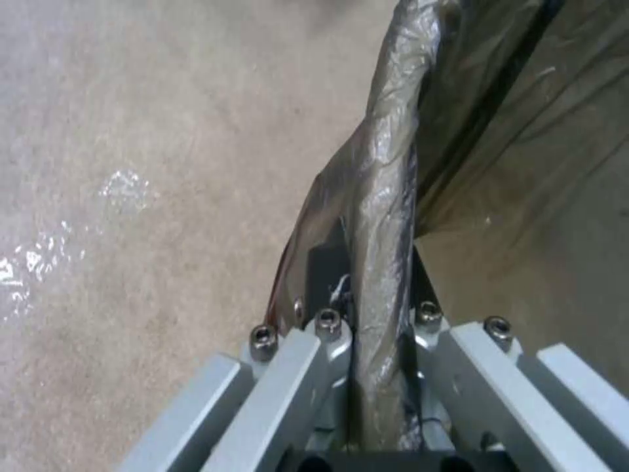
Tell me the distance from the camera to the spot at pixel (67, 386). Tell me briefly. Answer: Approximately 265 mm.
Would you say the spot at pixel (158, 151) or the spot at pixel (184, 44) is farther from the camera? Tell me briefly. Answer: I think the spot at pixel (184, 44).
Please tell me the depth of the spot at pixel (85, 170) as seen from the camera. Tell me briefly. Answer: Estimated at 320 mm.
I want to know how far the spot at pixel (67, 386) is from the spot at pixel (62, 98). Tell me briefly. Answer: About 222 mm apart.
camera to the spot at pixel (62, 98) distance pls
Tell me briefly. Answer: Depth: 333 mm.
